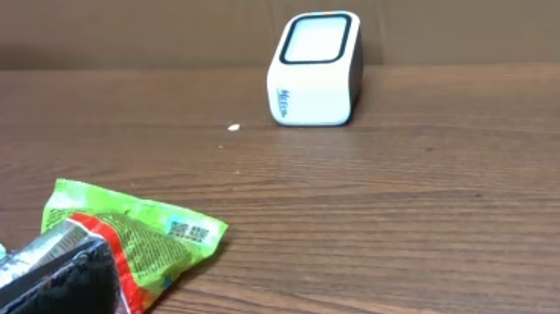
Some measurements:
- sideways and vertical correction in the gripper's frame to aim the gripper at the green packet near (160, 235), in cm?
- Move the gripper 14.2 cm to the left and 17.7 cm down.
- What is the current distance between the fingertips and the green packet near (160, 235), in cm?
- Close to 30.8 cm.
